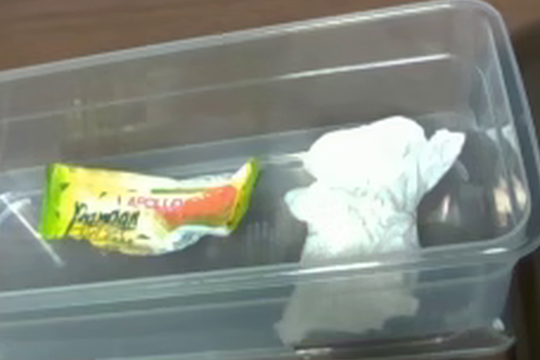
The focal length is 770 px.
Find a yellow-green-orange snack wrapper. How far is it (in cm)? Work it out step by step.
Pixel: (136, 214)
Endpoints: (148, 176), (150, 254)
Apparent size = sqrt((150 - 148)^2 + (254 - 176)^2) = 78 px
Physical size: about 4.5 cm
Distance = focal length * physical size / apparent size = 770 * 4.5 / 78 = 44.4 cm
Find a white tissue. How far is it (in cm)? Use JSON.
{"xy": [377, 162], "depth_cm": 39.5}
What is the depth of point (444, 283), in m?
0.31
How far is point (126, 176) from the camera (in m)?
0.44
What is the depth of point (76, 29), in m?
0.56
